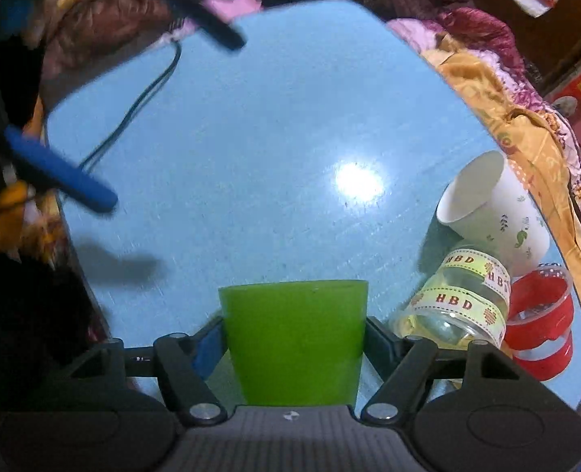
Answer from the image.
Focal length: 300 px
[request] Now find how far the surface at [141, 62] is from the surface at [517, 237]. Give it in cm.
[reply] 33.8 cm.
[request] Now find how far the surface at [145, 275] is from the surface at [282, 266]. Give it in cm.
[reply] 8.9 cm.
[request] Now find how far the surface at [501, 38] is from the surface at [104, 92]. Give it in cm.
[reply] 115.6 cm.
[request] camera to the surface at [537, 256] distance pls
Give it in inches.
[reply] 6.3 in.
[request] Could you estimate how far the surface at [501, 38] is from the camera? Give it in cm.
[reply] 68.4 cm.
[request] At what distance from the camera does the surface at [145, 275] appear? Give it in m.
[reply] 0.177 m.
